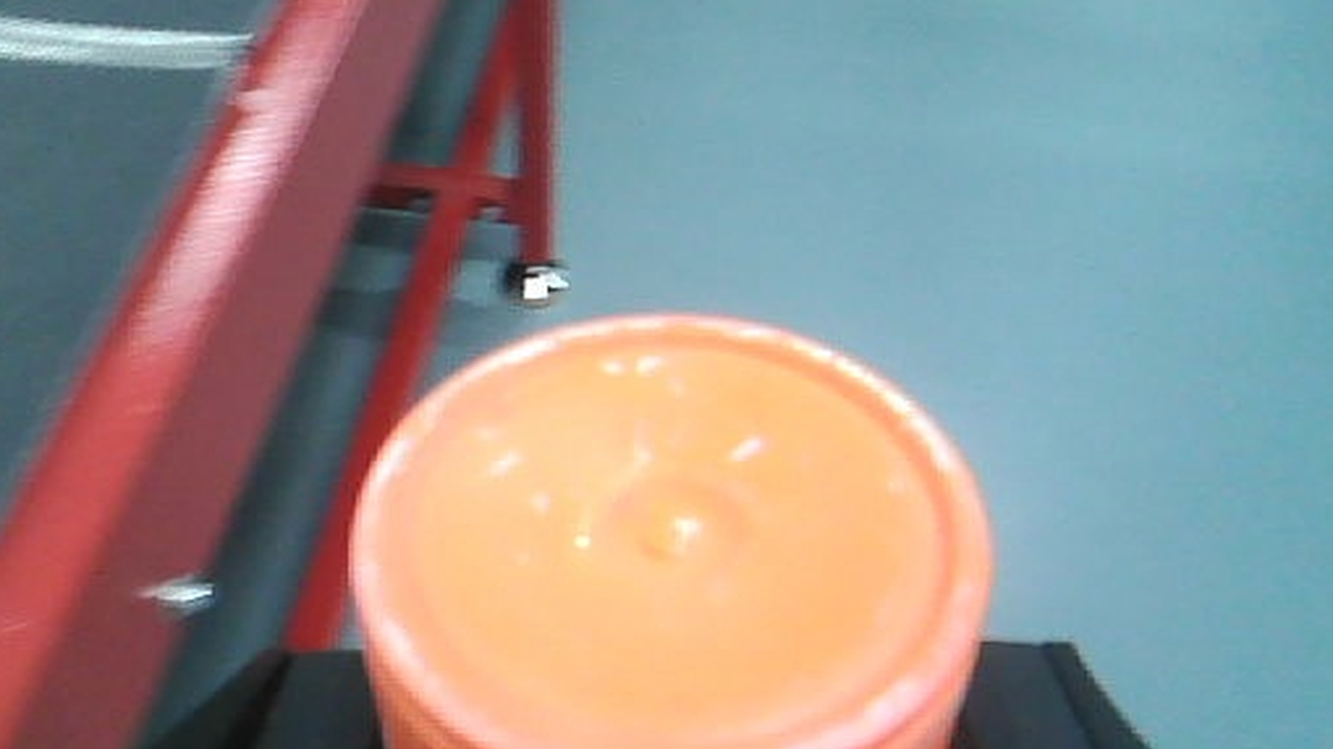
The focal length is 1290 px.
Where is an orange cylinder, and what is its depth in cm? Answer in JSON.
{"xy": [671, 527], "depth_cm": 10.3}
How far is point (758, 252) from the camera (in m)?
1.625
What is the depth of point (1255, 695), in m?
1.294
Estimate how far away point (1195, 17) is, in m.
2.011
